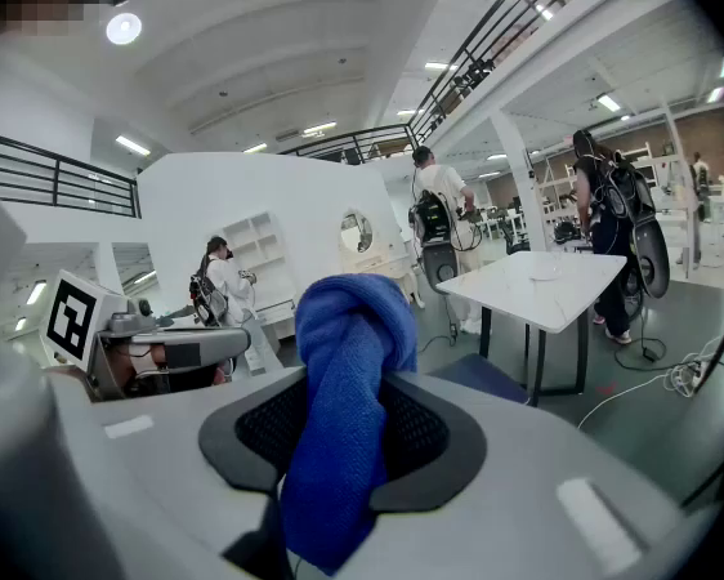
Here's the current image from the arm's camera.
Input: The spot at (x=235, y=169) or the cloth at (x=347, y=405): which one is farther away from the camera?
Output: the spot at (x=235, y=169)
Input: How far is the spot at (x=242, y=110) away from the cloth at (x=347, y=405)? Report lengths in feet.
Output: approximately 23.2 ft
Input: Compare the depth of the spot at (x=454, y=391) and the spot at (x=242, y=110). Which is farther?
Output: the spot at (x=242, y=110)
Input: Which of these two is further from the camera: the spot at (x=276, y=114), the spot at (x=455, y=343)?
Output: the spot at (x=276, y=114)
